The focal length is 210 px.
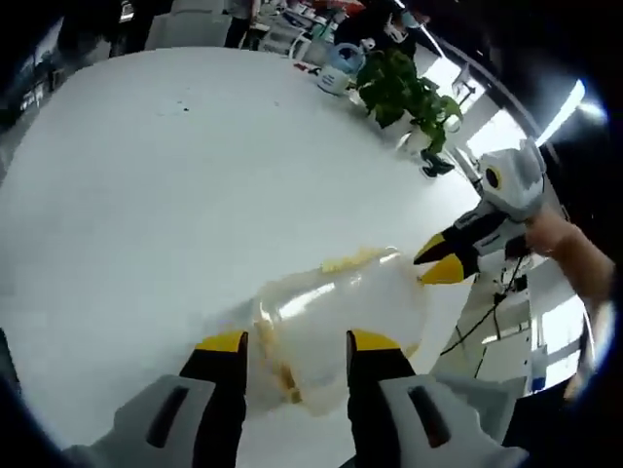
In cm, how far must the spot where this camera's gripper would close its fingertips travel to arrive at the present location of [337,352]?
11.0

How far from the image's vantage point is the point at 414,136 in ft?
1.78

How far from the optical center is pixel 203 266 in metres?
0.19

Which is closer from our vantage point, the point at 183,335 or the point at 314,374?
the point at 183,335

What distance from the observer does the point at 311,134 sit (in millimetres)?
397

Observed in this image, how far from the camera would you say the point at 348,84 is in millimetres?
608

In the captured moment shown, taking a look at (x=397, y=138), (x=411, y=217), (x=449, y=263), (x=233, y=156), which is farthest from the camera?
(x=397, y=138)

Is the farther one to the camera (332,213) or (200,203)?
(332,213)

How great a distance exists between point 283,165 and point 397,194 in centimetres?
25.9

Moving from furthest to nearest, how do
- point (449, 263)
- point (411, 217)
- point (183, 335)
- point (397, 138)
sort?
point (397, 138) > point (411, 217) > point (449, 263) > point (183, 335)

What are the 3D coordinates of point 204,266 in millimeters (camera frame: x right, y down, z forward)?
(-107, 31, 193)

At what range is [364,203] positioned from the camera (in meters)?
0.35

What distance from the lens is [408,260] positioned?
317 mm

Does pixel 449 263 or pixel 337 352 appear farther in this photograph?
pixel 337 352

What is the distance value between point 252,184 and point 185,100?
285 millimetres

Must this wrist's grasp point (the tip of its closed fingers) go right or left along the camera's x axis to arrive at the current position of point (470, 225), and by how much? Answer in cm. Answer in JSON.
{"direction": "right", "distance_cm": 19.5}

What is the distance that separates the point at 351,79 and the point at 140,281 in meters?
0.82

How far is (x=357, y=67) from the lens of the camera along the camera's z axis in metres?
0.53

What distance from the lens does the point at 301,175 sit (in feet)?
1.04

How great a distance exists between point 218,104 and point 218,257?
1.102 feet

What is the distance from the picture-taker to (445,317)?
29.9 centimetres

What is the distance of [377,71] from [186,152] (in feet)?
1.91

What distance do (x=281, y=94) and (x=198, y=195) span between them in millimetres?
410

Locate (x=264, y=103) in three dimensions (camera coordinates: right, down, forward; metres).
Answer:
(-0.102, -0.304, 0.397)

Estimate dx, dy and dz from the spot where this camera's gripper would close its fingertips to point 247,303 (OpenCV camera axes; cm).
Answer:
(-5.9, 1.7, 7.0)

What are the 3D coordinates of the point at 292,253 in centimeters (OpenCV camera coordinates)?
(-1.9, 2.0, 24.3)

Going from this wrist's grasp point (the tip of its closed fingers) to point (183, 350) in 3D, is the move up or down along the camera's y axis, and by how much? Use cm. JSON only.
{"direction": "down", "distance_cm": 5.6}
